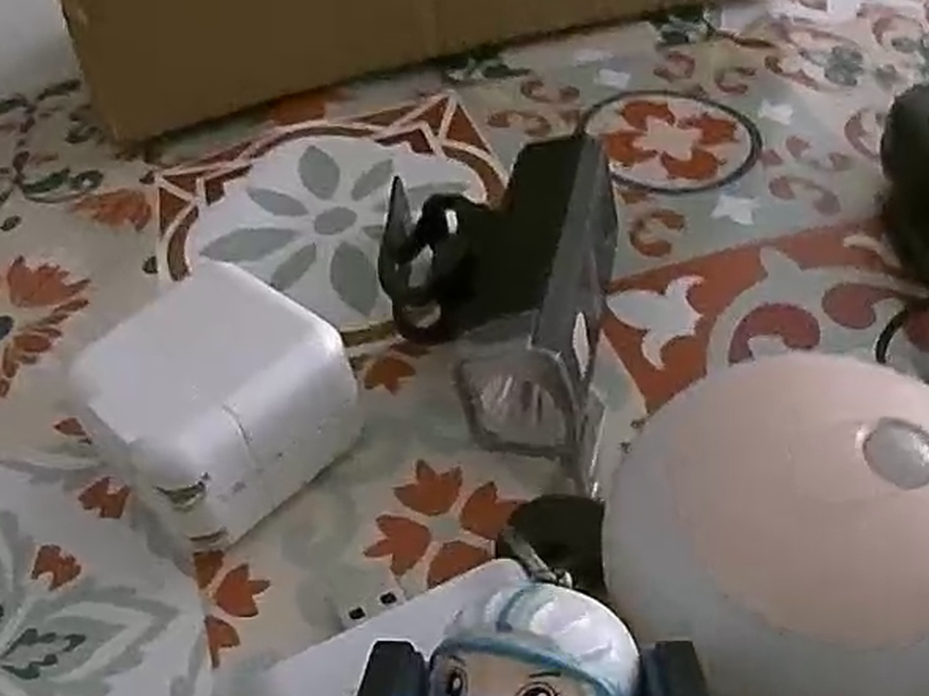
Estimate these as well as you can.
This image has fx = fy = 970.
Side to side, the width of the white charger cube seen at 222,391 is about 46 millimeters.
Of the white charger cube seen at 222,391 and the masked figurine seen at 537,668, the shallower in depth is the masked figurine.
